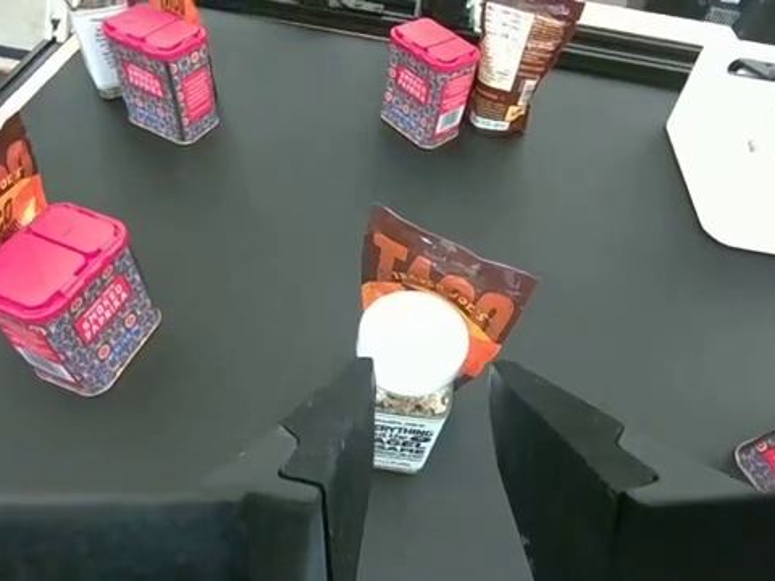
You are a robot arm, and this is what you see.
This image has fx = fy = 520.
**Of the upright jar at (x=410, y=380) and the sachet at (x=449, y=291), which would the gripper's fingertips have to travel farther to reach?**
sachet

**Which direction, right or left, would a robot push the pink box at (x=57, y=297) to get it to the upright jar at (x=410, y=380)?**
right

